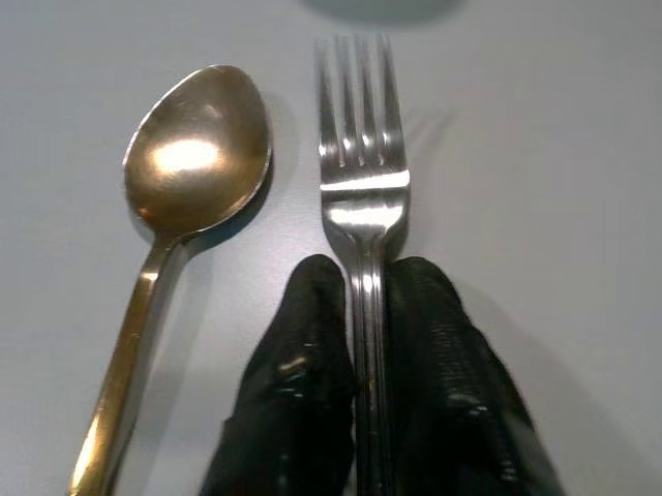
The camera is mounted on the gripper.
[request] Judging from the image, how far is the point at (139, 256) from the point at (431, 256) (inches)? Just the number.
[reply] 3.2
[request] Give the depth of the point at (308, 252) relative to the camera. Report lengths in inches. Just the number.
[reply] 4.4
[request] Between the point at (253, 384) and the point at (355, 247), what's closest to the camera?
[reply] point at (253, 384)
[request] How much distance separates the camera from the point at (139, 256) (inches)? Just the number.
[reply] 4.6
